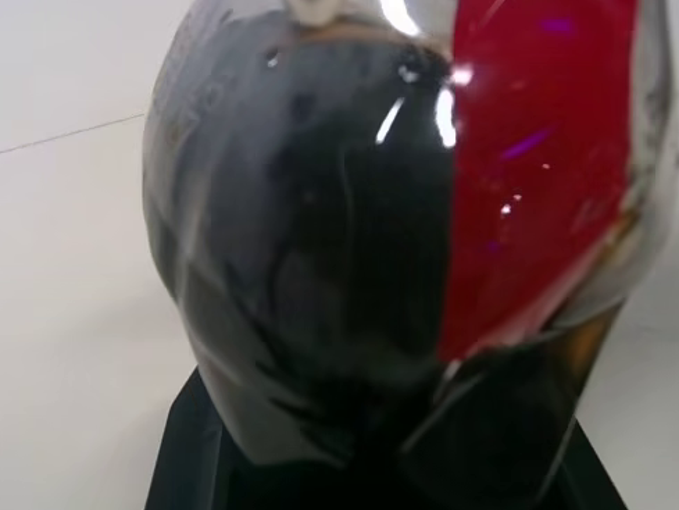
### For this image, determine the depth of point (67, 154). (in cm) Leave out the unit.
23.9

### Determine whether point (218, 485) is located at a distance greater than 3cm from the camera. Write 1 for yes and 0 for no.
1

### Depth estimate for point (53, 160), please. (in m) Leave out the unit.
0.236

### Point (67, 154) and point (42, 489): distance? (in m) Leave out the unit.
0.157

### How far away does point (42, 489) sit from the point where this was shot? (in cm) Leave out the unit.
13.2

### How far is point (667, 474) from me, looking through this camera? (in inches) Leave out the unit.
6.4

